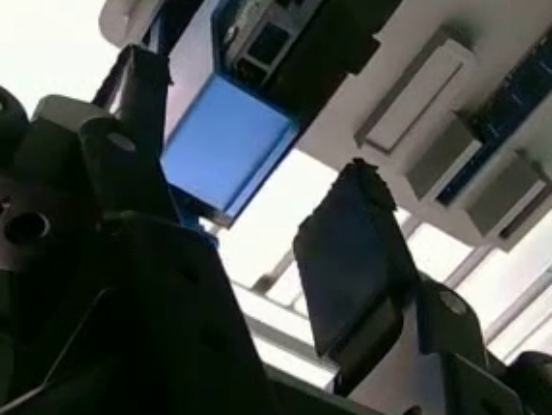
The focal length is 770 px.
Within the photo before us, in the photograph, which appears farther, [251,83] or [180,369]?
[251,83]

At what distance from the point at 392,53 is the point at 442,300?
8.25 inches

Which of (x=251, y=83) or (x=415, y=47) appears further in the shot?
(x=415, y=47)

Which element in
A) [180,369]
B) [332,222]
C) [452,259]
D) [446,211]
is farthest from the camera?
[452,259]

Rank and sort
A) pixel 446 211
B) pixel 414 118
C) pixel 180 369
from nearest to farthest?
1. pixel 180 369
2. pixel 414 118
3. pixel 446 211

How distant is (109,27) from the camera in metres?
0.301

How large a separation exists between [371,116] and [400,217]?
0.203 ft

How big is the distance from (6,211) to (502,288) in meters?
0.338

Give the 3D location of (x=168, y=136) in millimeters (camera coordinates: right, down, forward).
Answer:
(-23, -15, 161)

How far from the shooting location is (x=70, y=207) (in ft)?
0.336

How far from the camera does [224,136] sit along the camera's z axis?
0.159 meters

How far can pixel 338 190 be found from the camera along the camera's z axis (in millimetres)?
156

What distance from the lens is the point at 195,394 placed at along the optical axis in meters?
0.072

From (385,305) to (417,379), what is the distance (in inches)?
0.84

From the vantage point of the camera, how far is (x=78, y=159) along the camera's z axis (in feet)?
0.352

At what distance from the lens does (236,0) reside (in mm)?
173

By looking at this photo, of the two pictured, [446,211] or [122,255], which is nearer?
[122,255]

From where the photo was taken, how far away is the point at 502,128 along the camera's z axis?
317mm

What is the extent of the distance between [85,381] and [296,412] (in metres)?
0.025

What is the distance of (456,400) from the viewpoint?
0.312 ft

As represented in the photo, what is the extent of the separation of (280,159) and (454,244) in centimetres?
23.2

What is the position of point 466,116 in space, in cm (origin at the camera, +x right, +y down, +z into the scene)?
(8.0, -3.9, 33.4)

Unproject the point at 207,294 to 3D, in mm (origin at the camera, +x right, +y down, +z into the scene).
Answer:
(-8, 10, 86)
